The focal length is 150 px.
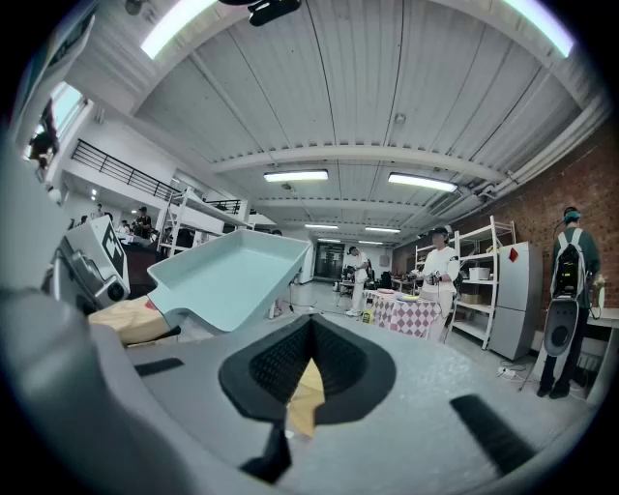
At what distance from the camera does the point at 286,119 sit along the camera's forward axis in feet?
5.425

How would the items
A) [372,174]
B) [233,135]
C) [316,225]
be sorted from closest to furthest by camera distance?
1. [233,135]
2. [372,174]
3. [316,225]

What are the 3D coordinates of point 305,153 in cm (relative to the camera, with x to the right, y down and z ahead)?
(-8.6, -147.4, 215.2)

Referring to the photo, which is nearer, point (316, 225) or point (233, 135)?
point (233, 135)

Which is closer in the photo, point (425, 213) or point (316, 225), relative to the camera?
point (425, 213)

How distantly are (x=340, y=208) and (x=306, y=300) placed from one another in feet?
9.532

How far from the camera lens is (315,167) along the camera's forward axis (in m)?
2.711

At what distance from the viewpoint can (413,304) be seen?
4.114 ft

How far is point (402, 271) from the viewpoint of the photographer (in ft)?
17.654

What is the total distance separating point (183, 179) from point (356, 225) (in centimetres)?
909.2

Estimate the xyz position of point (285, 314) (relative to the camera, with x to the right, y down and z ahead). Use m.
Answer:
(-0.503, 1.458, 2.785)

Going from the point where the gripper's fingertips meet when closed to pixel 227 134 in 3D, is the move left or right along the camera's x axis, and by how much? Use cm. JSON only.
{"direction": "left", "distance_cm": 138.6}

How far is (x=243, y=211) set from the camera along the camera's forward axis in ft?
13.366

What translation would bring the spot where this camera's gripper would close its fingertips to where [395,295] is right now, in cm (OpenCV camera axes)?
(109.3, 61.3, 155.2)

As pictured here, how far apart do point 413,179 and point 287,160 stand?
2.100 meters

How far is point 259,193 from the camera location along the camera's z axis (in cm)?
417.3

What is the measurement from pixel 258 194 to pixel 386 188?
358.4 centimetres

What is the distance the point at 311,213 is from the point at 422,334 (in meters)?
4.671

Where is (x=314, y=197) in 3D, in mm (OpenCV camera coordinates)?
(126, -1318, 4068)

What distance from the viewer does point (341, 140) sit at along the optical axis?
1.941m

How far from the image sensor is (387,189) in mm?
3023

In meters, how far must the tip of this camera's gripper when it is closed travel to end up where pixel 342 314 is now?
3.602

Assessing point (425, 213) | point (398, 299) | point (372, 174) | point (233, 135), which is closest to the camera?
point (398, 299)

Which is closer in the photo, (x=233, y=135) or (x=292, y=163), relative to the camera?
(x=233, y=135)

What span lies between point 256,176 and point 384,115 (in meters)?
2.894

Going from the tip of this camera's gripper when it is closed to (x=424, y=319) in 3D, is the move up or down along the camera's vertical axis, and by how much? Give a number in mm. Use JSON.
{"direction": "down", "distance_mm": 774}

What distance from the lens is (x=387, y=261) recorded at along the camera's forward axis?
5957 mm
